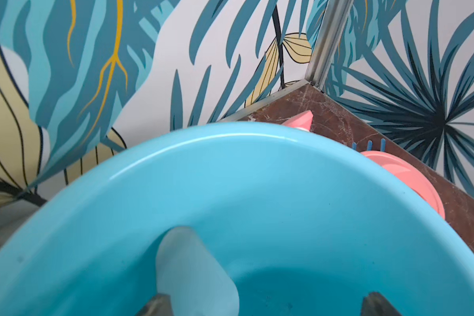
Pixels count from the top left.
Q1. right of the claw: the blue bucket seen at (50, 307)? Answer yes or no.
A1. no

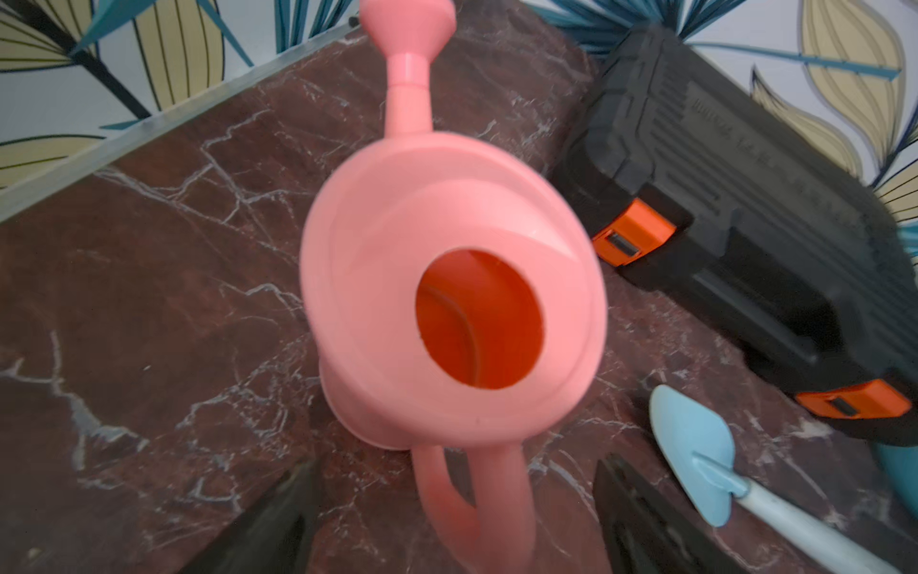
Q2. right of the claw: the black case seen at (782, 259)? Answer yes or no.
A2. yes

